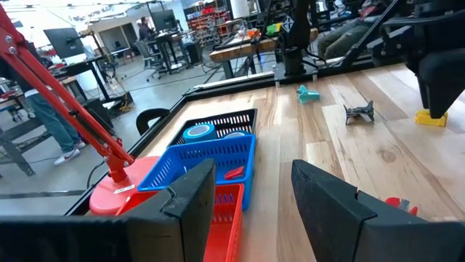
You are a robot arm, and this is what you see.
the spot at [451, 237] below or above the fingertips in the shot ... below
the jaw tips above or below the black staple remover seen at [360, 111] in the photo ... below
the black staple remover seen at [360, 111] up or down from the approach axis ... down
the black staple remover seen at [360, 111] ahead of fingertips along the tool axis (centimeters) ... 33
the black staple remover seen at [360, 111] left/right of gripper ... right
